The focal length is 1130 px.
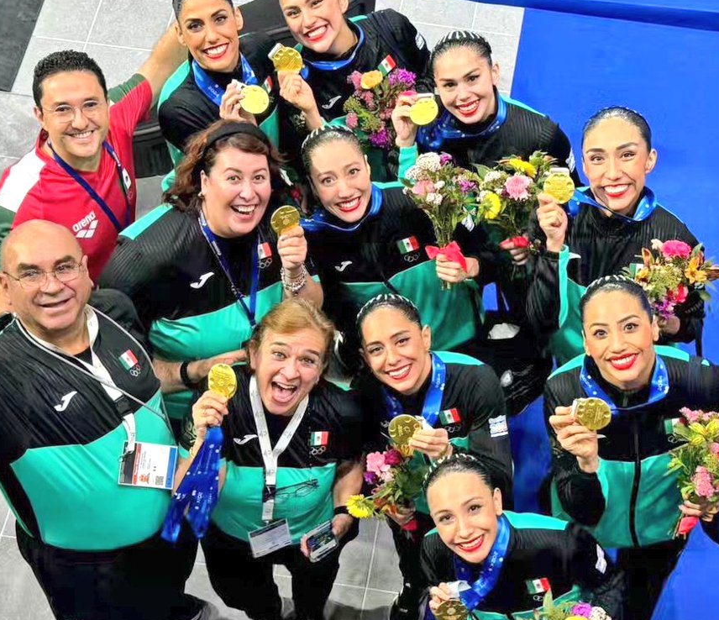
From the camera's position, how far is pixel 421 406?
442cm

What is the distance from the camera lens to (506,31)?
7530 mm

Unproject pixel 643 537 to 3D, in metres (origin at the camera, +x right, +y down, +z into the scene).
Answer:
(1.15, 0.92, 4.62)

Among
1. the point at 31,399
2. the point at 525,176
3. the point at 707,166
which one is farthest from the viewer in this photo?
the point at 707,166

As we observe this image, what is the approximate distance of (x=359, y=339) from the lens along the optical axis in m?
4.46

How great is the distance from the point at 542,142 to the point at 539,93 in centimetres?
187

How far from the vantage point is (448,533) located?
4010 millimetres

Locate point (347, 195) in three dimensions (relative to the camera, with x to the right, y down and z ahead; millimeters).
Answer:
(-51, -475, 4691)

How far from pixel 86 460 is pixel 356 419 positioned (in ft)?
3.40

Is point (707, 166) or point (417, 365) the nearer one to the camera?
point (417, 365)

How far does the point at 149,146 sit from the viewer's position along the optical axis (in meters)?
6.30

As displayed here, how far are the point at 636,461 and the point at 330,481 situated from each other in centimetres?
119

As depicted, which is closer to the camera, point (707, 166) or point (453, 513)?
point (453, 513)

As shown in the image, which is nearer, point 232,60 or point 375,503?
point 375,503

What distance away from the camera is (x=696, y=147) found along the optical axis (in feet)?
22.0

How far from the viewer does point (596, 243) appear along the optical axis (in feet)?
16.1

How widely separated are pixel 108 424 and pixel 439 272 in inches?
59.0

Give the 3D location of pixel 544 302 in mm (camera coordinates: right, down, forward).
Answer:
(787, -34, 4840)

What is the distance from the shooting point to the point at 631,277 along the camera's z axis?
185 inches

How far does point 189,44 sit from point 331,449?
6.73ft

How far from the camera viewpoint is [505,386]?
17.3 feet

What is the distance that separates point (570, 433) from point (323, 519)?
3.56 ft

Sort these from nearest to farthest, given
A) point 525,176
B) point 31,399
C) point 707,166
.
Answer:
point 31,399
point 525,176
point 707,166
